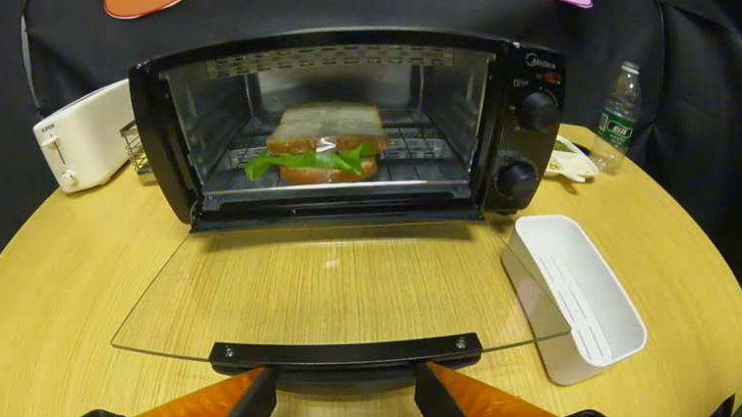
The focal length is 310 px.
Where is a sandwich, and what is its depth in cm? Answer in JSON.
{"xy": [329, 139], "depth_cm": 24.8}
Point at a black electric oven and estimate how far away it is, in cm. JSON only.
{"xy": [478, 142], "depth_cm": 22.3}
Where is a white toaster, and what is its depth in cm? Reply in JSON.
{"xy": [93, 157], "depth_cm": 34.2}
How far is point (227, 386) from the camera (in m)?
0.114
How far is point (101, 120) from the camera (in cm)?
33.9
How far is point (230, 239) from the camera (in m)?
0.287
